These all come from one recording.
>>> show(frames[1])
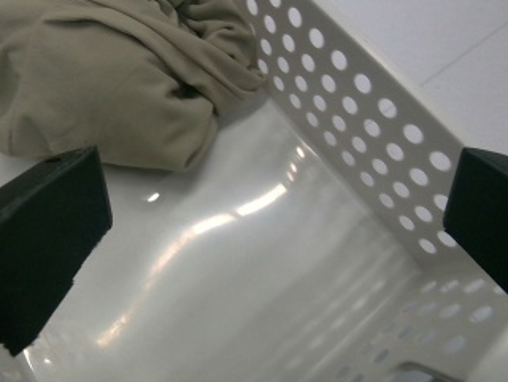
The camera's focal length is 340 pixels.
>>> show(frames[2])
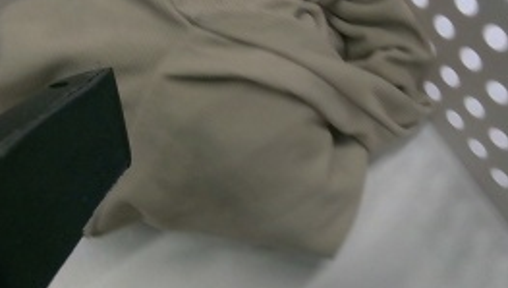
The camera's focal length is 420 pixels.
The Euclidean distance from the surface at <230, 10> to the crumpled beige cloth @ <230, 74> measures 0.8 inches.
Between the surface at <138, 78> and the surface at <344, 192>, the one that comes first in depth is the surface at <138, 78>.
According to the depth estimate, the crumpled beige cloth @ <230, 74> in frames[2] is 4.7 inches from the camera.
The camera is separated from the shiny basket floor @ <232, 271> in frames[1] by 7.3 inches.
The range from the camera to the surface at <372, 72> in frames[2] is 6.1 inches.
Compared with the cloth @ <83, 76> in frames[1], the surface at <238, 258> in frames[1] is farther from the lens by 1.5 inches.
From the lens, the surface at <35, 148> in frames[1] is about 6.6 inches away.
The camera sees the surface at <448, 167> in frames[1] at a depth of 5.3 inches.
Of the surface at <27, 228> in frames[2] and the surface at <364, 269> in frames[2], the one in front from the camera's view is the surface at <27, 228> in frames[2].
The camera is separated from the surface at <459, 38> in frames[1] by 9.8 inches.
